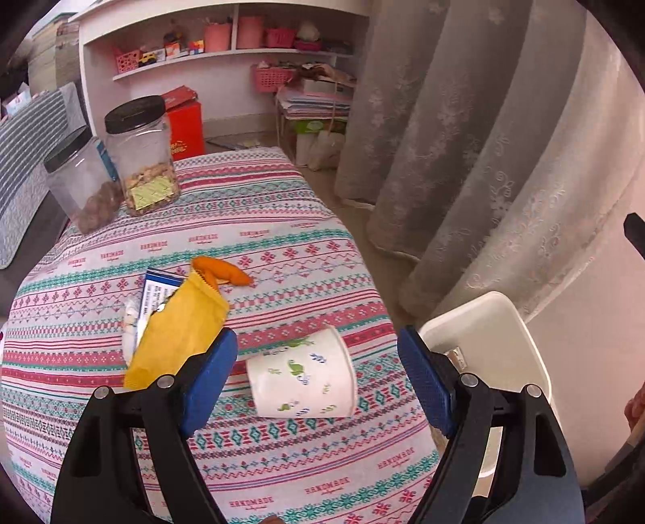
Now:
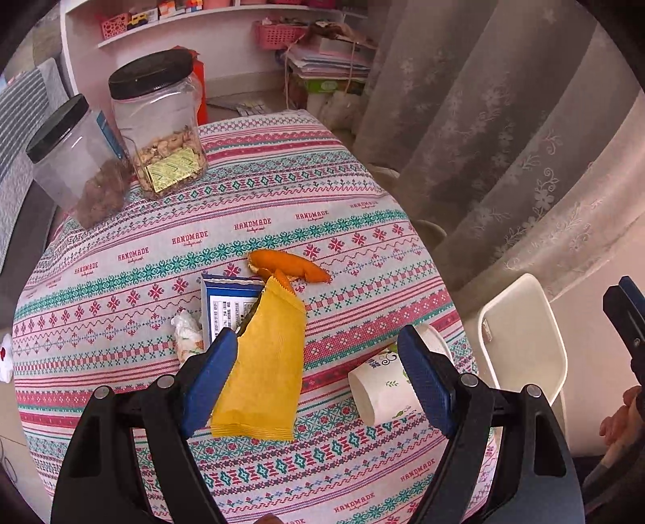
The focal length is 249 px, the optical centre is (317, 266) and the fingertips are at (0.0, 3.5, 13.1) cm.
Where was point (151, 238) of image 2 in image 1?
[126, 244]
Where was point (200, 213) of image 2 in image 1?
[164, 227]
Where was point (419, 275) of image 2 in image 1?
[347, 287]
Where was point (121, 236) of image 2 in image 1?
[105, 240]
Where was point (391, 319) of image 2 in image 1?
[308, 324]
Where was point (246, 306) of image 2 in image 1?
[172, 292]
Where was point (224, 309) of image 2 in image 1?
[155, 291]
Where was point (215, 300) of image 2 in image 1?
[150, 283]
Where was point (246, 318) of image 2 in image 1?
[166, 301]
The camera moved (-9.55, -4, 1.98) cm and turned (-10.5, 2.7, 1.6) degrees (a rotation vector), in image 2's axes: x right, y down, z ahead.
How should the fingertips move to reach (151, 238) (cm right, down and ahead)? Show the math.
In image 1: (126, 244)
Lens distortion: too large to triangulate
Estimated depth ≈ 22.7 cm
Right of the camera ≈ -18.2 cm
Down from the camera ≈ -3.1 cm
Offset = (right, down, depth) − fingertips = (-18.2, -3.1, 22.7) − (0.0, 3.5, 13.1) = (-18.2, -6.6, 9.6) cm
Is that point where the fingertips would close? no
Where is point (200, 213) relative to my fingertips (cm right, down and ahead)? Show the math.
In image 1: (164, 227)
Lens distortion: too large to triangulate
Estimated depth ≈ 24.9 cm
Right of the camera ≈ -12.9 cm
Down from the camera ≈ -5.9 cm
Offset = (right, down, depth) − fingertips = (-12.9, -5.9, 24.9) − (0.0, 3.5, 13.1) = (-12.9, -9.4, 11.8) cm
Is that point where the fingertips would close? no
